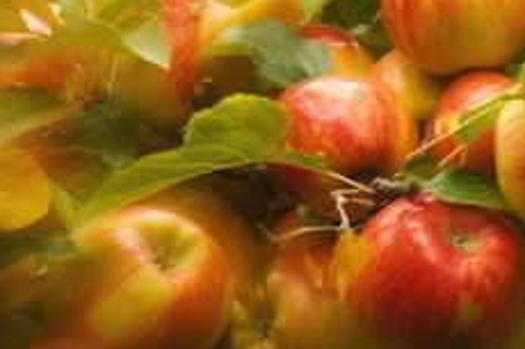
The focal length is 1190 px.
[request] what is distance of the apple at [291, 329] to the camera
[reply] about 19.2 inches
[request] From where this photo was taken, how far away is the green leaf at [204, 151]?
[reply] about 18.1 inches
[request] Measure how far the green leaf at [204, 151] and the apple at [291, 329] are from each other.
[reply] about 3.3 inches
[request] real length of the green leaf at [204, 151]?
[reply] about 3.6 inches
